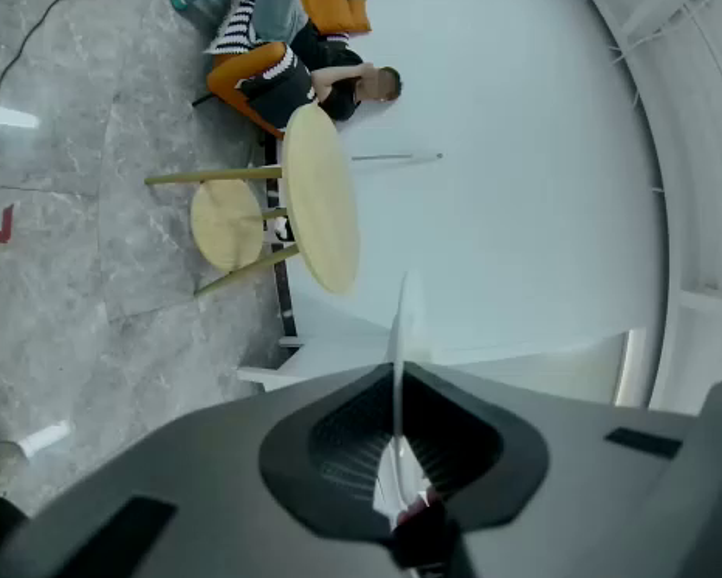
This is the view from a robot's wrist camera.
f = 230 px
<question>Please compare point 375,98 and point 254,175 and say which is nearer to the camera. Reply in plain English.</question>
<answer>Closer: point 254,175</answer>
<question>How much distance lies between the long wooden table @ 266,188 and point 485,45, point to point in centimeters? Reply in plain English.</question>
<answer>I can't see the long wooden table here.</answer>
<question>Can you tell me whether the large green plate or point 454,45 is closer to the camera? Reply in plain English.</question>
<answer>This photo doesn't show any large green plate.</answer>
